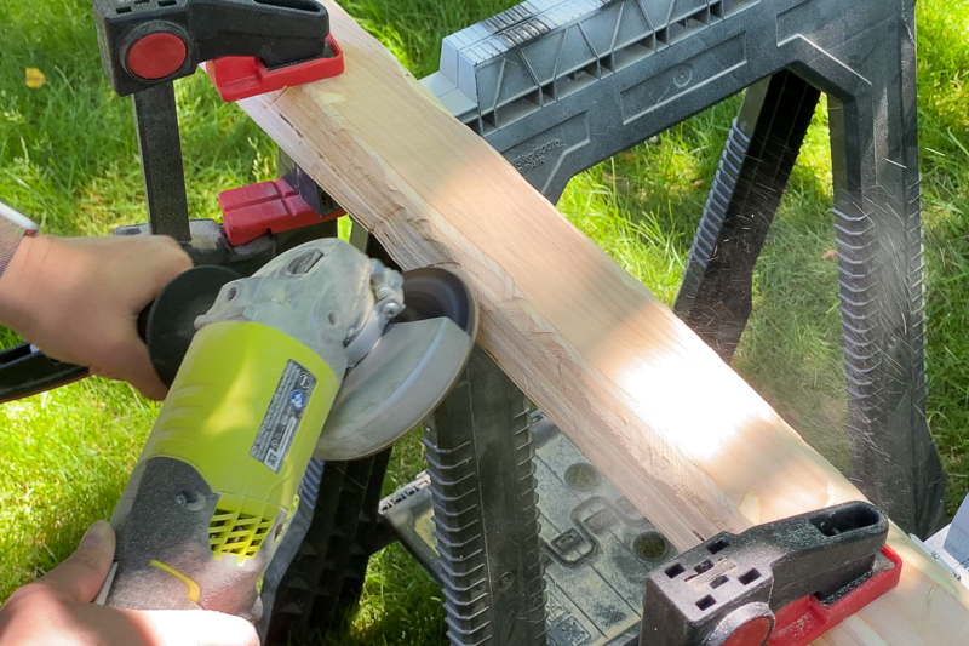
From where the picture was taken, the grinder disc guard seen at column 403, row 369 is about 81.7 centimeters away.
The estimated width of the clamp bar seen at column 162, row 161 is 2.5 centimeters.
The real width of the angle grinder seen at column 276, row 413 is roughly 13.3 centimeters.
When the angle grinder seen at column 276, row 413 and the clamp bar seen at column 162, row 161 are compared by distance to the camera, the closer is the angle grinder.
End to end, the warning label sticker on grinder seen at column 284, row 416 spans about 5.5 centimeters.
